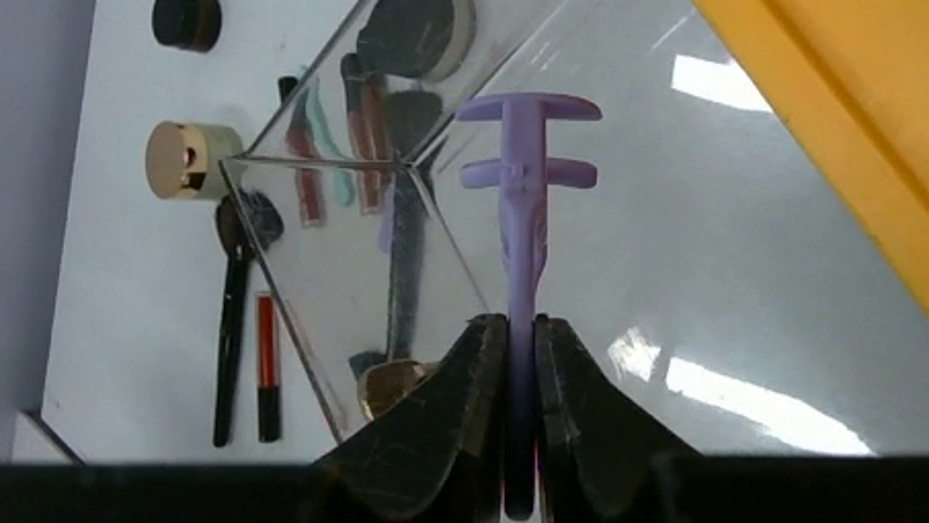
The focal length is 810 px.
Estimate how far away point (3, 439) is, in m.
0.800
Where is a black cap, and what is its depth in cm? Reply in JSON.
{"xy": [187, 17], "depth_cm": 58.2}
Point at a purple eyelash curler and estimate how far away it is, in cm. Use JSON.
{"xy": [519, 238], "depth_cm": 14.2}
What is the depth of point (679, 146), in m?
0.375
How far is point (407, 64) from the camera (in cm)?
20.7
